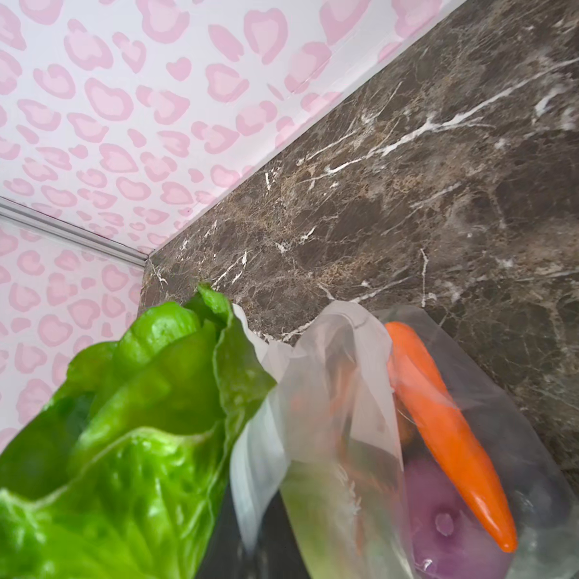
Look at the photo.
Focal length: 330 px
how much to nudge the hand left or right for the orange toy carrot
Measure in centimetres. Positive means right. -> 12.3
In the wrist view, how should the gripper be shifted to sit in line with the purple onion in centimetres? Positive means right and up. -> [12.1, -12.3]
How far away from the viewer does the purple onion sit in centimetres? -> 18.7
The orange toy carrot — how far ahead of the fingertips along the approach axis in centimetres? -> 7.1
